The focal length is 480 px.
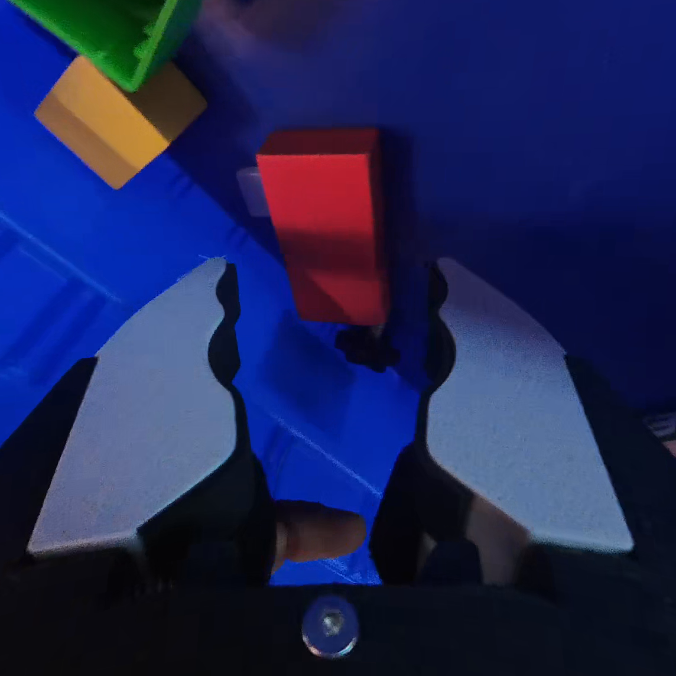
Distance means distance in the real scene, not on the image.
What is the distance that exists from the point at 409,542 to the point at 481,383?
0.040 meters

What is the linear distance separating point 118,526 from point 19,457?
22mm

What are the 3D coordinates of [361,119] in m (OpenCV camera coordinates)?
(0.006, -0.058, 0.120)

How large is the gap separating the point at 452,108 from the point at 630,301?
8.2cm

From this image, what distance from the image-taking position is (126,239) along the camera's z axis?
5.00 inches

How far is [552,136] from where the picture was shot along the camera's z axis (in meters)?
0.113

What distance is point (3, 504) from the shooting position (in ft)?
0.222

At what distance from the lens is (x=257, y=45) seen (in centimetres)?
11.1

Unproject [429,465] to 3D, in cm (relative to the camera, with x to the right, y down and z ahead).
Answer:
(1.4, 1.8, 7.2)

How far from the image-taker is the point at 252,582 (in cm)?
10.0

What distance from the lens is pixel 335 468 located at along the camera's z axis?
0.162 meters

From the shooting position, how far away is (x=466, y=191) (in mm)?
129

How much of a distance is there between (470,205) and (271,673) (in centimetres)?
11.8

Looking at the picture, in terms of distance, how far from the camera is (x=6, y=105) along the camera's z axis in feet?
0.366

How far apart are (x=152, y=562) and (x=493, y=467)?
0.049 metres

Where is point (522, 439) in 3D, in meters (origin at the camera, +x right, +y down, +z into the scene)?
(0.029, 0.015, 0.076)

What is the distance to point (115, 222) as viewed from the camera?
0.125m

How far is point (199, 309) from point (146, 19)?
61 mm
